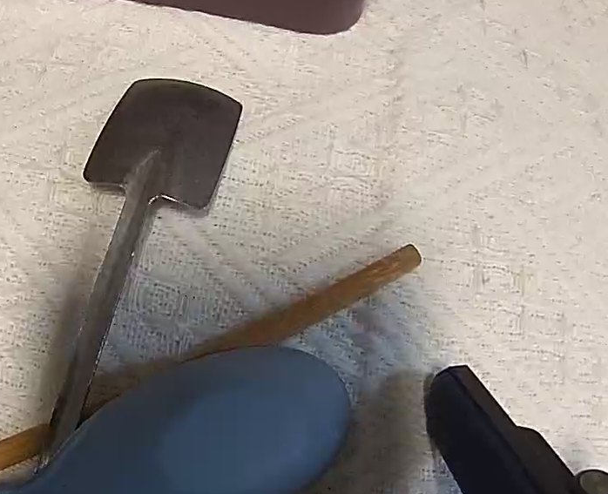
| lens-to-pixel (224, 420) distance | 9.4 centimeters |
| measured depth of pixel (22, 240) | 11.6 centimeters |
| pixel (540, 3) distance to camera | 18.3 centimeters |
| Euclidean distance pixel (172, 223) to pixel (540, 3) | 16.7 centimeters |
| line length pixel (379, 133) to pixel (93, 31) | 9.0 centimeters |
